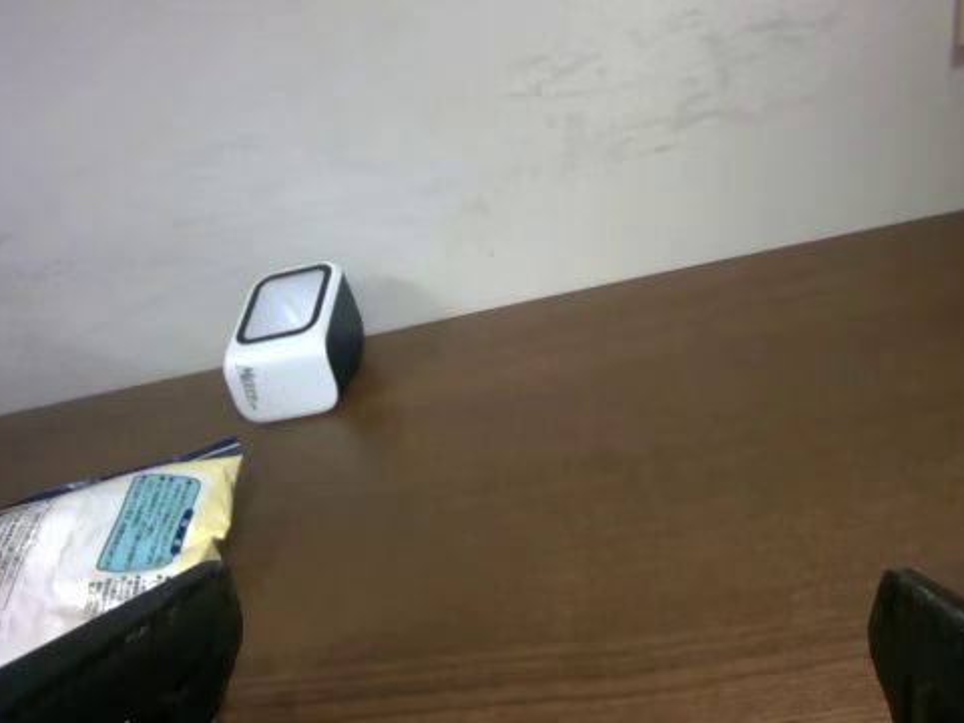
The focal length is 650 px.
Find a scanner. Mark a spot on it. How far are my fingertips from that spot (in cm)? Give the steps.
Where the fingertips would meet: at (551, 598), depth ~ 9.5 cm
Scanner: at (292, 346), depth ~ 51.1 cm
Forward = object depth - fingertip depth = 51.1 - 9.5 = 41.6 cm
Right of the fingertips ~ -20.4 cm
Down from the fingertips ~ -4.5 cm
Straight-line distance = sqrt(forward**2 + right**2 + down**2) = sqrt(41.6**2 + (-20.4)**2 + (-4.5)**2) = 46.6 cm
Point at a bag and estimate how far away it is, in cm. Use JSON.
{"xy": [79, 547], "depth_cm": 33.4}
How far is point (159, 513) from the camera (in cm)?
35.6
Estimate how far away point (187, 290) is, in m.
0.634
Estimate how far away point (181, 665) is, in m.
0.081
